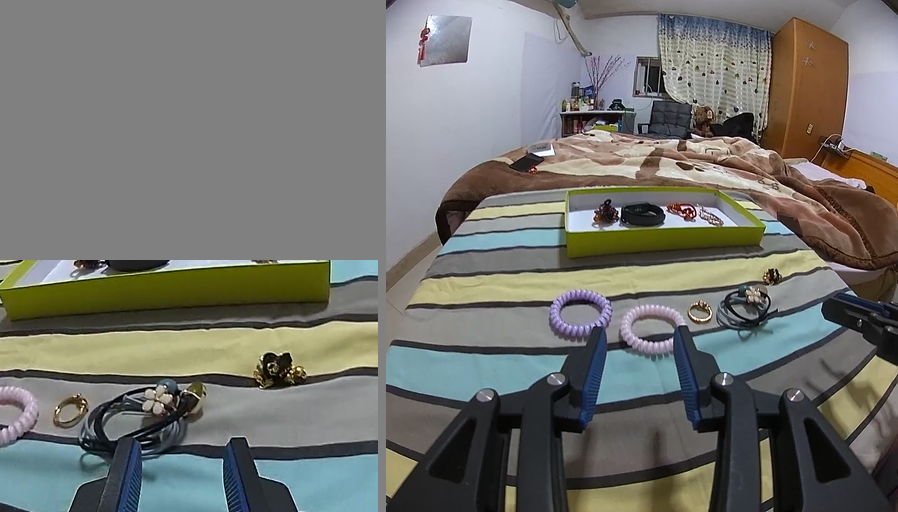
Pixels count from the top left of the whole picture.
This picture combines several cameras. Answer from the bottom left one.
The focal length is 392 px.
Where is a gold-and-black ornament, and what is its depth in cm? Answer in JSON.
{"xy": [278, 368], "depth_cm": 21.2}
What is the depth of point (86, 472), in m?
0.189
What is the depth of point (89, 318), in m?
0.310
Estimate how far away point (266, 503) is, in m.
0.086
